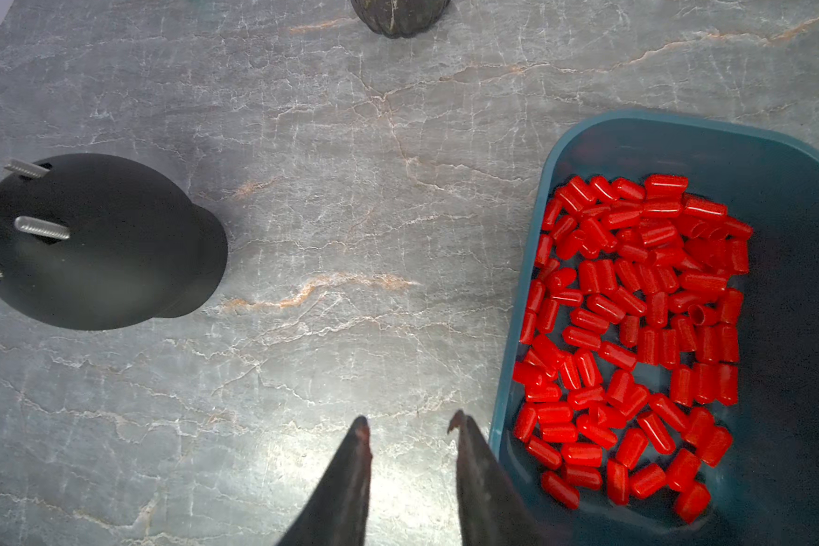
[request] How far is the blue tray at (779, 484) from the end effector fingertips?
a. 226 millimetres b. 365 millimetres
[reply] a
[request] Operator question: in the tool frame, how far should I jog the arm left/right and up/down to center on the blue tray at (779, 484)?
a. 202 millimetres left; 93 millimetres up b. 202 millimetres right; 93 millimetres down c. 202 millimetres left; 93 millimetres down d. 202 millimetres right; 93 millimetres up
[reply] b
